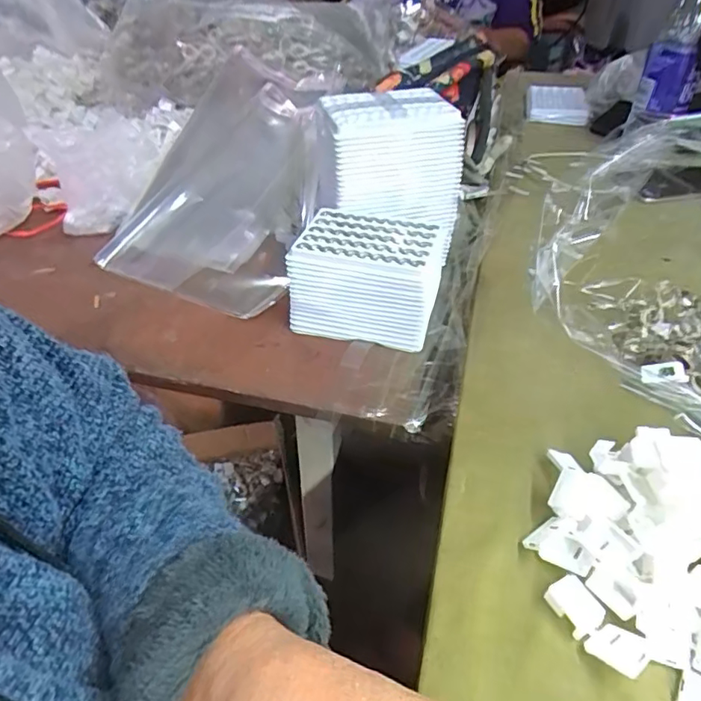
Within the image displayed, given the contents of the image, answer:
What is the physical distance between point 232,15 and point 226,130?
156 mm

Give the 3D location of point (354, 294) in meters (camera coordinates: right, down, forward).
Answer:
(0.004, -0.050, 0.491)

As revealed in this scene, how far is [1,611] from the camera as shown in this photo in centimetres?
20.2

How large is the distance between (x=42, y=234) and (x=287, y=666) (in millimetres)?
646

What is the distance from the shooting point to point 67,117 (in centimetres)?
93.1

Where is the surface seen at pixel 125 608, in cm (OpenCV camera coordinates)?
(-9.1, 10.5, 22.5)

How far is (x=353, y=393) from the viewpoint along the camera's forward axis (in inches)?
18.30

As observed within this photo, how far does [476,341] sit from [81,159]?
49.9 centimetres

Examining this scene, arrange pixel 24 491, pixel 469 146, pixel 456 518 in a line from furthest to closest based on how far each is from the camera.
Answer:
pixel 469 146
pixel 456 518
pixel 24 491

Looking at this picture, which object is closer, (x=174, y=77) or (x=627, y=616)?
(x=627, y=616)

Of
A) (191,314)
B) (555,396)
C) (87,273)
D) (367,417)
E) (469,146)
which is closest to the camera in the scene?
(555,396)

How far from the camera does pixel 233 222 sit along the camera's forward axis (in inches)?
26.56

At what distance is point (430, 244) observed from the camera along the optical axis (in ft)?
1.56

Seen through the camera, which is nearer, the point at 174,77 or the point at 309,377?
the point at 309,377

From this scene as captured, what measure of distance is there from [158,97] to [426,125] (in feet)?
1.88

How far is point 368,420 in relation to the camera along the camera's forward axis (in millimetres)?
449

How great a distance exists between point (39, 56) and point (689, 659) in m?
1.31

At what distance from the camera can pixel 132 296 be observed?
1.910 ft

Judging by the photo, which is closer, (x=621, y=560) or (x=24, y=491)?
(x=24, y=491)

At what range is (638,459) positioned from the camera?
33.1 centimetres

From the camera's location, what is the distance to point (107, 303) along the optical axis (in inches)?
22.89

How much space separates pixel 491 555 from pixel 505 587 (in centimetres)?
1.8

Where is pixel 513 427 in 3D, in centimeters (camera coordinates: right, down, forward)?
(11.1, 5.2, 37.4)
